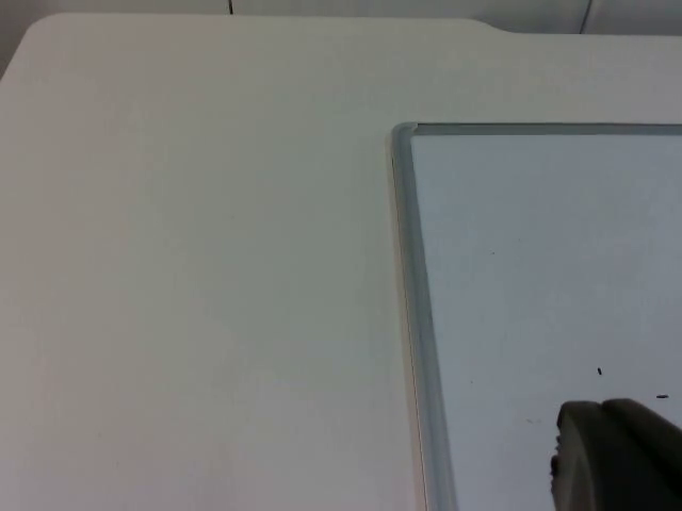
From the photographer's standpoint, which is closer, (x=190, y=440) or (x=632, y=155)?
(x=190, y=440)

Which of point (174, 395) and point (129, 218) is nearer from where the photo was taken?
point (174, 395)

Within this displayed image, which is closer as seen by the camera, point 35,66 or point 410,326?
point 410,326

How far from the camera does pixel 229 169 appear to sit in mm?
555

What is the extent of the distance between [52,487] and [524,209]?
392 mm

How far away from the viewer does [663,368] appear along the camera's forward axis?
44.1 centimetres

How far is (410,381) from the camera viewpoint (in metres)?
0.427

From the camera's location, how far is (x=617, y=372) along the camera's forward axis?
438 mm

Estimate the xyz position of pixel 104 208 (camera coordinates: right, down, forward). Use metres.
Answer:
(-0.190, -0.047, 0.519)

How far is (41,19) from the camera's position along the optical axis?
2.298 ft

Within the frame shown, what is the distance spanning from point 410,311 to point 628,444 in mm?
365

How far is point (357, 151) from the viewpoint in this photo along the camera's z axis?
0.579 m

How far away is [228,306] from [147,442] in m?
0.109

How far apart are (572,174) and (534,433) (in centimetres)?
25.7

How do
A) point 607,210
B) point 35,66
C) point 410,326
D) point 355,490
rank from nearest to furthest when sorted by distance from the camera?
1. point 355,490
2. point 410,326
3. point 607,210
4. point 35,66

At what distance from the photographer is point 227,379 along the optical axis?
0.423 m

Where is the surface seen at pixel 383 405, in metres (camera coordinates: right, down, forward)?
(0.024, 0.088, 0.416)

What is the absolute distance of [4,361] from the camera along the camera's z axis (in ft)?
1.393

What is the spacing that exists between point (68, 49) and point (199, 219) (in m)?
0.287

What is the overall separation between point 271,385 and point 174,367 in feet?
0.213

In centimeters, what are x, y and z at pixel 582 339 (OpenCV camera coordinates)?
(16.4, 5.0, 45.4)

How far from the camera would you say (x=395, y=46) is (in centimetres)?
69.4

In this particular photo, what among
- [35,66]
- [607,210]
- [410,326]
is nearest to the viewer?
[410,326]
